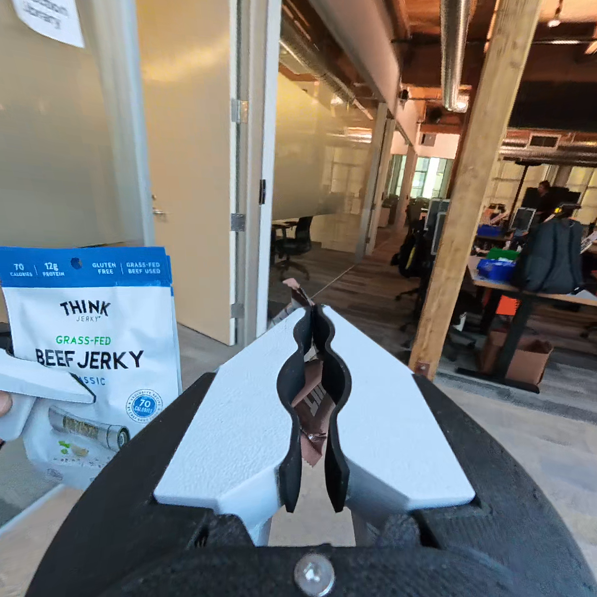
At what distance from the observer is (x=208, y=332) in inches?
108.77

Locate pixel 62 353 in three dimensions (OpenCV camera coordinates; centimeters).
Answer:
(-15.7, 4.0, 23.2)

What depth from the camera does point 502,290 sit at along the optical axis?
2204mm

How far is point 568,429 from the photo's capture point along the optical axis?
75.14 inches

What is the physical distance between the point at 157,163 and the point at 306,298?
2882mm

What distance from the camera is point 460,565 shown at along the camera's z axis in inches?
1.77

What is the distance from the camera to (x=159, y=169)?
2.686 meters

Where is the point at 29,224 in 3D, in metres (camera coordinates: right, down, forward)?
(-0.851, -0.218, 1.157)

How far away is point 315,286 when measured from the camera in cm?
441.0

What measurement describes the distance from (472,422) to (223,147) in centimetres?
243.2

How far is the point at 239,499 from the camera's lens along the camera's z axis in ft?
0.201

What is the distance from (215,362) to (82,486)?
7.234 ft

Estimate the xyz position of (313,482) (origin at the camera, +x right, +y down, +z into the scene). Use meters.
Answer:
(0.069, 0.837, 1.414)

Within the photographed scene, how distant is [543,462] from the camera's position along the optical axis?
1.620 metres

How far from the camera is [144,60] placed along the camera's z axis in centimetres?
250.6
